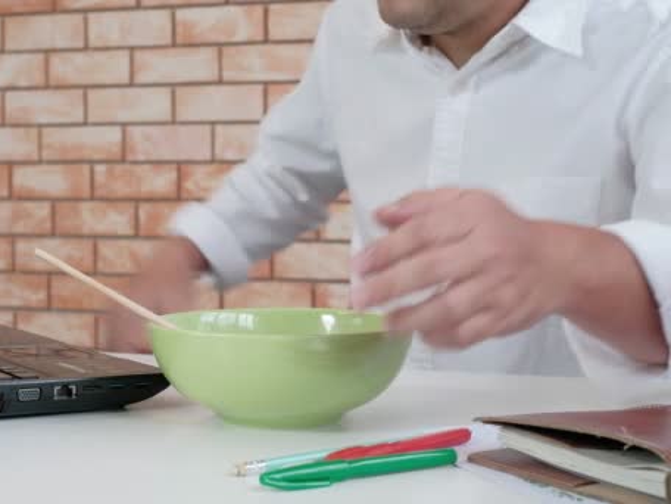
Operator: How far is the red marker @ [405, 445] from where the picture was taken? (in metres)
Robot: The camera is 1.21 meters from the red marker @ [405, 445].
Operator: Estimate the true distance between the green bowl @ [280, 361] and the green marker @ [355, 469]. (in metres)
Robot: Best guess: 0.13 meters.
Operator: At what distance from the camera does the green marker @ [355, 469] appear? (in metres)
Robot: 1.18 meters.
